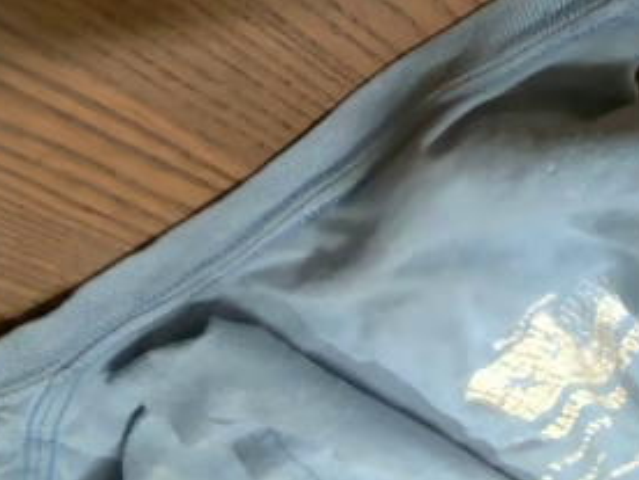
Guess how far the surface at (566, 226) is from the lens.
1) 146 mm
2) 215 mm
2
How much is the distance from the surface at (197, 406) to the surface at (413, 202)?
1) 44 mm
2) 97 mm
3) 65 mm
2
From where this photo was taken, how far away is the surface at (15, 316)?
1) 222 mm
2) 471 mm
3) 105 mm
1
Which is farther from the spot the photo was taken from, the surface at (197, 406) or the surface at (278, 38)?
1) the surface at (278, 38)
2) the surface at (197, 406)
2
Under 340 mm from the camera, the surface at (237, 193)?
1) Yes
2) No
1
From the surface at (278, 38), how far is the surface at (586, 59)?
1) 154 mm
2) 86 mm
2
